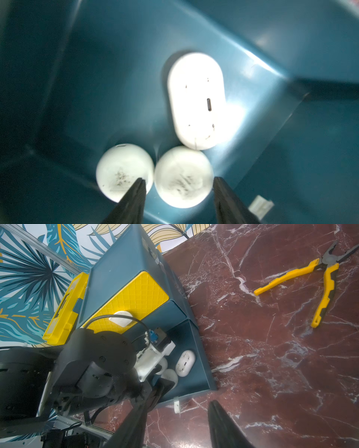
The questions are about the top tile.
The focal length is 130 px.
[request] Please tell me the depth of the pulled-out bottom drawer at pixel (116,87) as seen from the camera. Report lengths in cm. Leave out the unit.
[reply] 11.0
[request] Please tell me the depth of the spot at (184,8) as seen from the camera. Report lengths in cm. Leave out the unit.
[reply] 9.9
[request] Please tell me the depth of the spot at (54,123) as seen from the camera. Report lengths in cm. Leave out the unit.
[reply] 11.9
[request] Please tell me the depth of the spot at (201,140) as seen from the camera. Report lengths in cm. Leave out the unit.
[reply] 9.2
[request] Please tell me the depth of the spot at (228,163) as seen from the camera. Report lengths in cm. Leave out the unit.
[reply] 12.0
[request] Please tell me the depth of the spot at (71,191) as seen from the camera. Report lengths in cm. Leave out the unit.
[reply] 11.6
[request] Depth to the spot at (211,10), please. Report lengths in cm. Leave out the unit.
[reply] 8.7
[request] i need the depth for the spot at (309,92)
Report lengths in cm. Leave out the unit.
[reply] 10.0
